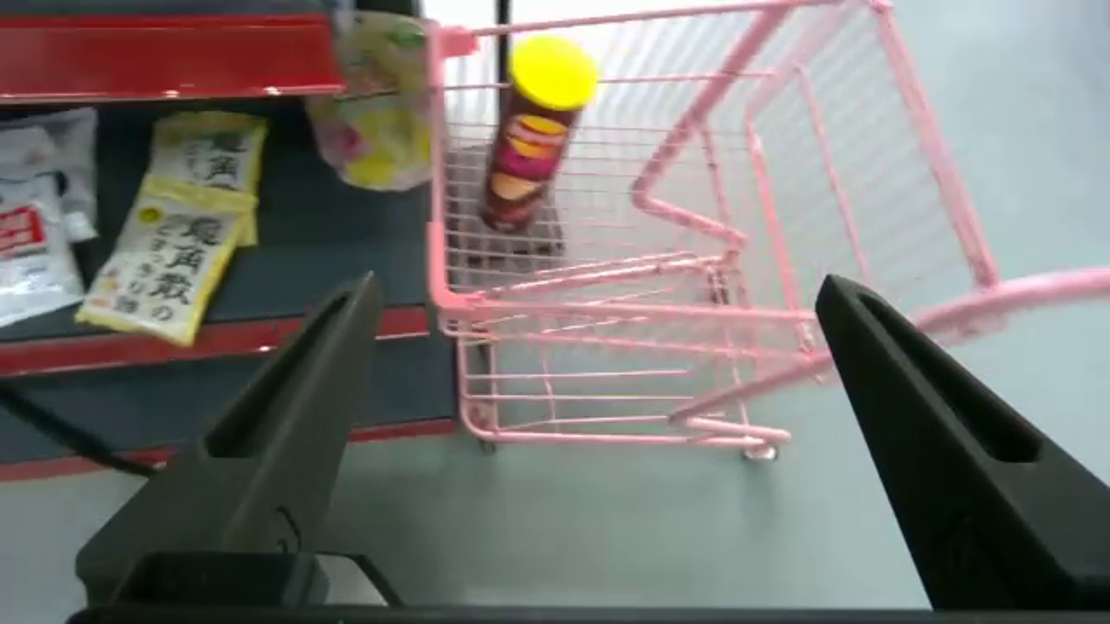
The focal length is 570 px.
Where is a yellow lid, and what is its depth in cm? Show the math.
Pixel: (552, 70)
Endpoints: (512, 59), (594, 86)
Apparent size = sqrt((594 - 512)**2 + (86 - 59)**2) = 86 px
True size ~ 6.5 cm
Depth = focal length * true size / apparent size = 570 * 6.5 / 86 = 43.1 cm
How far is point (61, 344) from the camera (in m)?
0.622
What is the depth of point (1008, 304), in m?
0.391
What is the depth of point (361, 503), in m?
1.063
